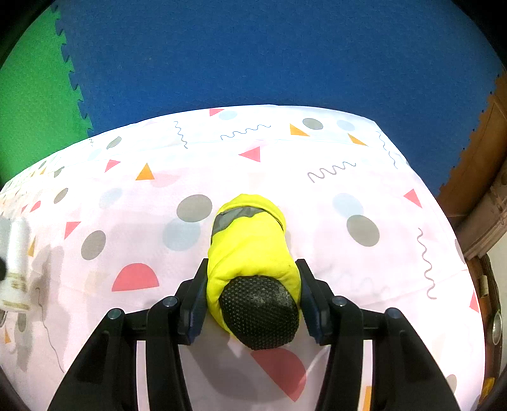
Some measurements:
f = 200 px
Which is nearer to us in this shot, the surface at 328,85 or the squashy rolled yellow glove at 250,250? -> the squashy rolled yellow glove at 250,250
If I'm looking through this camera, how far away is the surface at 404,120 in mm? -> That's 276 mm.
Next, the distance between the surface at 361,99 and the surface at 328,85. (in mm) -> Best guess: 70 mm.
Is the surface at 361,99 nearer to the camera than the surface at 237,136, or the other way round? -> The surface at 237,136 is in front.
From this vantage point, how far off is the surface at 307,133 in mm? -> Depth: 233 mm.
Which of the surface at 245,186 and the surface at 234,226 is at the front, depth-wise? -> The surface at 234,226, it seems.
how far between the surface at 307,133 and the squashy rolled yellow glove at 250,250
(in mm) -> They're about 202 mm apart.
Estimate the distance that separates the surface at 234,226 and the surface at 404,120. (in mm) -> About 419 mm apart.
